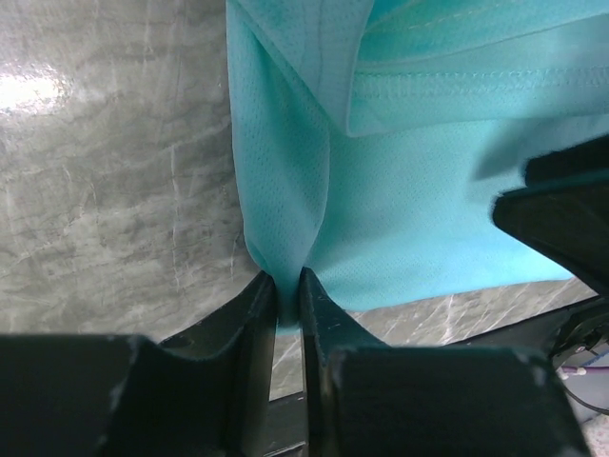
- How far is the teal cloth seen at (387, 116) from where the fingertips are? Roughly is fine.
- approx. 7 centimeters
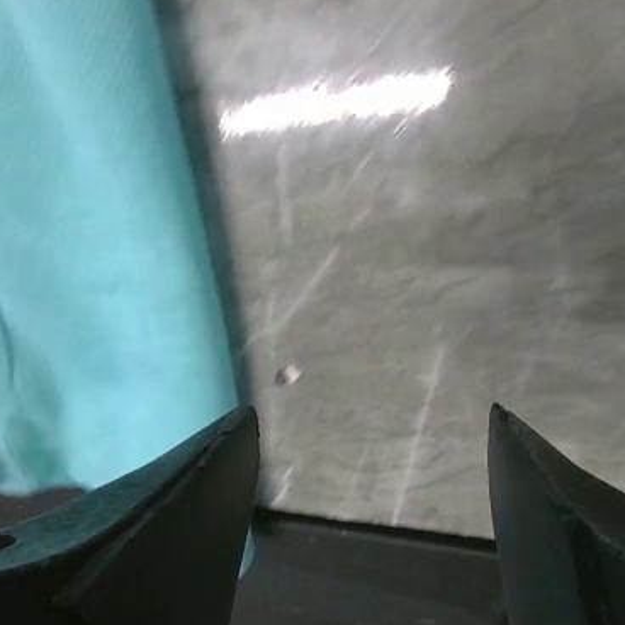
- How far is the teal cloth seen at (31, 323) from where the fingertips are? Roughly is fine.
- approx. 15 centimeters
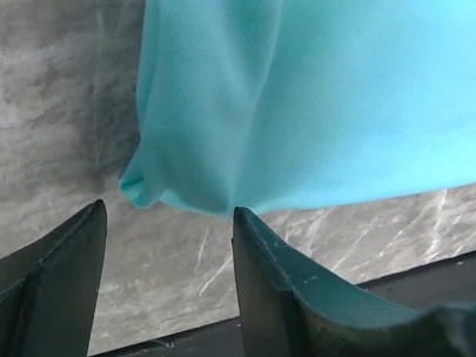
- How far is the teal cloth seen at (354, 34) from where the fingertips are? Roughly is fine.
- approx. 8 centimeters
